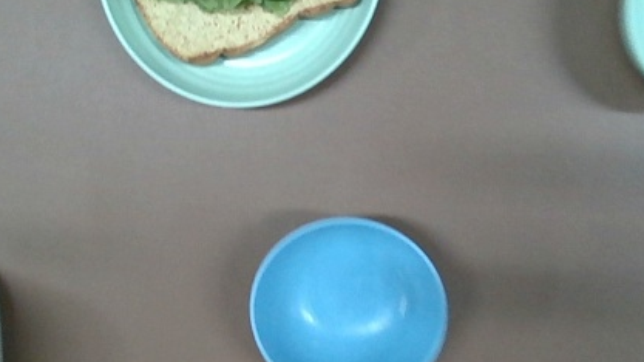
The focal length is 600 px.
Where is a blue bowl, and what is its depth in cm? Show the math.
Pixel: (346, 299)
Opposite edges: (250, 311), (447, 311)
Apparent span = 447 - 250 = 197 px
Actual span ≈ 13.9 cm
Distance = focal length × actual span / apparent span = 600 × 13.9 / 197 = 42.3 cm
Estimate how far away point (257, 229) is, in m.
0.466
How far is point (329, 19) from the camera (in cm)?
42.5
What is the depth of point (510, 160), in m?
0.436
